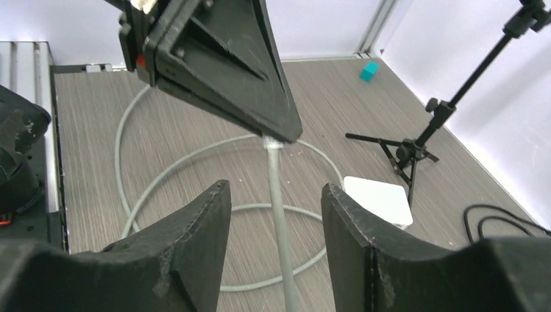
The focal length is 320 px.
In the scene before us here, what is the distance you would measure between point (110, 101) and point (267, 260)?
34.2cm

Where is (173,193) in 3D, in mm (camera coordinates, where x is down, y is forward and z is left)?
(49, 423, 134)

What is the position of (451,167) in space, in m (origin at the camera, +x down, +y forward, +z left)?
(0.022, 0.601, -0.338)

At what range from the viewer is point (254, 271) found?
383 millimetres

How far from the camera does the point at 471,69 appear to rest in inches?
25.39

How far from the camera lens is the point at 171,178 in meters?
0.437

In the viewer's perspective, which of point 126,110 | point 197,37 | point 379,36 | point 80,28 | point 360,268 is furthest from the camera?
point 379,36

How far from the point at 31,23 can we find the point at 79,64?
98mm

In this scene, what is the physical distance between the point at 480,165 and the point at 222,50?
647mm

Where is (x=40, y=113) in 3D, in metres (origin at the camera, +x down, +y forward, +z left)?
(-0.041, 0.310, 0.228)

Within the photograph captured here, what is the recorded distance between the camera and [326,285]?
39.4 cm

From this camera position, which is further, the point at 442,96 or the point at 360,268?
the point at 442,96

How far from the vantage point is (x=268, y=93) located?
167 mm

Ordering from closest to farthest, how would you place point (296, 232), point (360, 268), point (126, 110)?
1. point (360, 268)
2. point (296, 232)
3. point (126, 110)

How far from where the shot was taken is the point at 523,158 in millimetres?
585

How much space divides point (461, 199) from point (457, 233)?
0.262 ft

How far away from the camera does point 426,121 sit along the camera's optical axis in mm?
680

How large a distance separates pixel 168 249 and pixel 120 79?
540 mm

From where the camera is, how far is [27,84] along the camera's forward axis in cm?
47.6

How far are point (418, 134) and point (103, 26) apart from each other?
2.061 feet

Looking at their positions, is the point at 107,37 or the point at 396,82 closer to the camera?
the point at 107,37

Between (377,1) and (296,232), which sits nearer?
(296,232)

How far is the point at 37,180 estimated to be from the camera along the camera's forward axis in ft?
1.206
